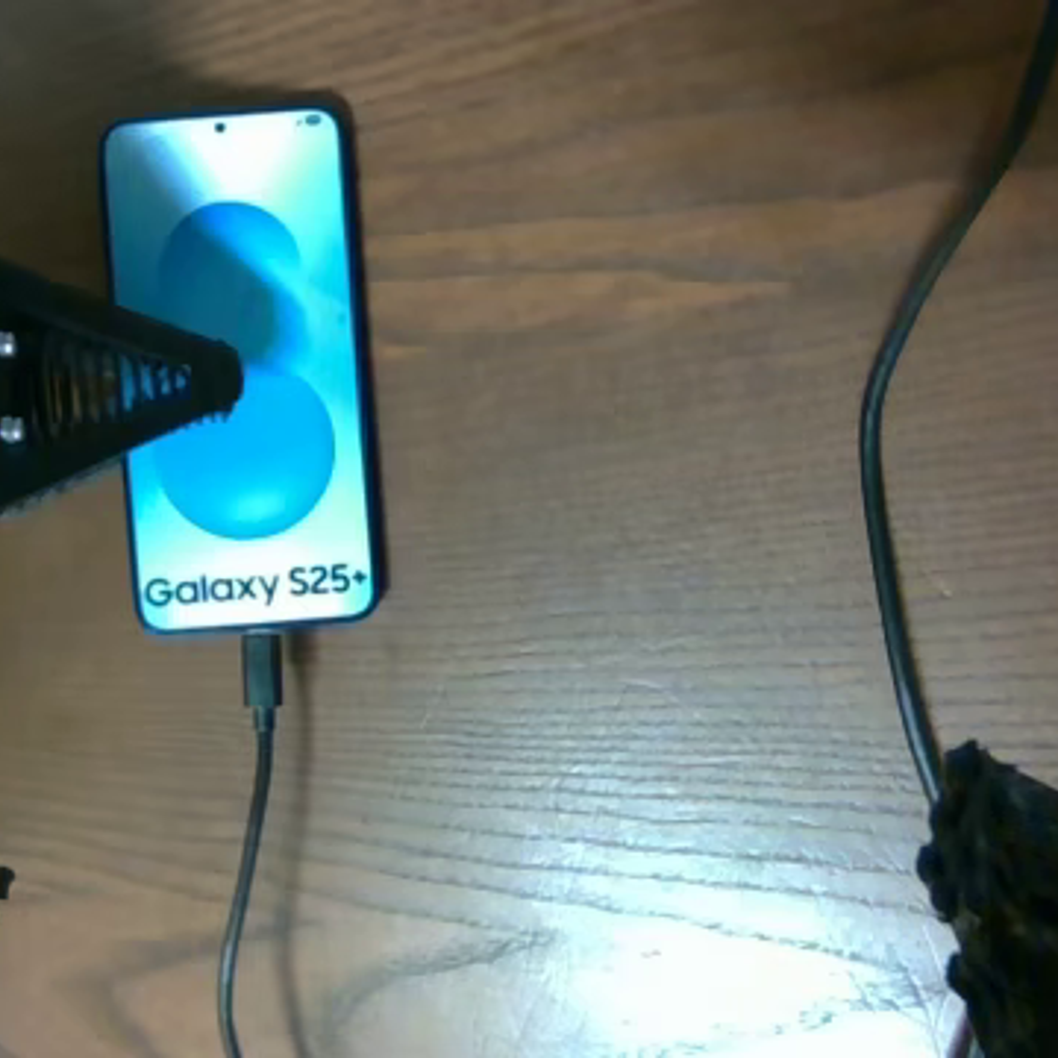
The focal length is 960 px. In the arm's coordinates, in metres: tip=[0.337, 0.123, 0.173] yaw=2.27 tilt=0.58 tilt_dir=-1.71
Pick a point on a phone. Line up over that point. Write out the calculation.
Phone: pixel (233, 239)
Going straight down, the gripper lands at: (688, 649)
Error right in the picture ≈ -0.135 m
Error up in the picture ≈ 0.122 m
Picture right, in the arm's axes = (cos(yaw), sin(yaw)) = (cos(2.27), sin(2.27)) = (-0.644, 0.765)
Picture up, in the arm's axes = (-sin(yaw), cos(yaw)) = (-0.765, -0.644)
Move = error right × picture right + error up × picture up = -0.135 × (-0.644, 0.765) + 0.122 × (-0.765, -0.644) = (-0.006, -0.182) m
New position = tip + move = (0.337, 0.123) + (-0.006, -0.182) = (0.331, -0.059) m
Distance to move = √((-0.006)² + (-0.182)²) = 0.182 m
Lined up to begin with (within 0.02 m)? 0.182 ≥ 0.02, so no
